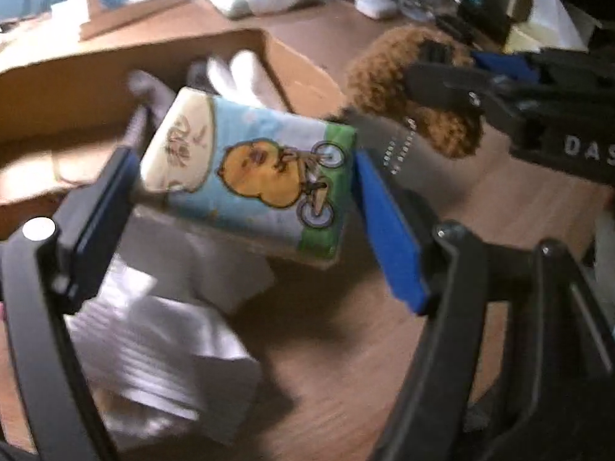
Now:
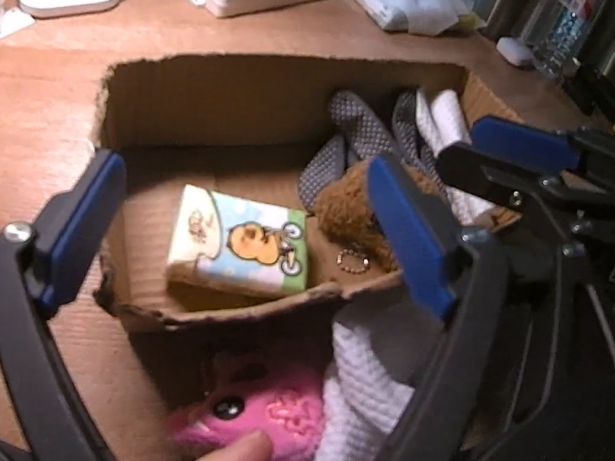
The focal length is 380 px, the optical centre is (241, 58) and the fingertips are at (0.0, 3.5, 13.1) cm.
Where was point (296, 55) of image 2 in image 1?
[91, 52]
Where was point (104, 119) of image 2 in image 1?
out of view
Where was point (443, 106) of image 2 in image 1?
[238, 65]
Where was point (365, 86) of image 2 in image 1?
[160, 64]
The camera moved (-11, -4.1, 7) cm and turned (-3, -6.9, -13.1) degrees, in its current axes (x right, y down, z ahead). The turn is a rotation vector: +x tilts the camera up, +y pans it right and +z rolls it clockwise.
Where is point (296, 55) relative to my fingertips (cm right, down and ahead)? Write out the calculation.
Same point in image 1: (91, 52)
Lens distortion: too large to triangulate
Depth ≈ 21.6 cm
Right of the camera = (x − centre x) × depth / focal length = (296 − 241) × 21.6 / 380 = 3.1 cm
Down from the camera = (y − centre y) × depth / focal length = (55 − 58) × 21.6 / 380 = -0.2 cm
From the fingertips = (right, down, depth) − fingertips = (3.1, -0.2, 21.6) − (0.0, 3.5, 13.1) = (3.1, -3.7, 8.5) cm
Between the fingers? no
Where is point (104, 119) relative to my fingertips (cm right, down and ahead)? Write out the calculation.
Same point in image 1: out of view, so can't triangulate
Depth ≈ 15.5 cm
Right of the camera ≈ -5.9 cm
Down from the camera ≈ 2.6 cm
From the fingertips = (right, down, depth) − fingertips = (-5.9, 2.6, 15.5) − (0.0, 3.5, 13.1) = (-5.9, -0.9, 2.4) cm
Between the fingers? no
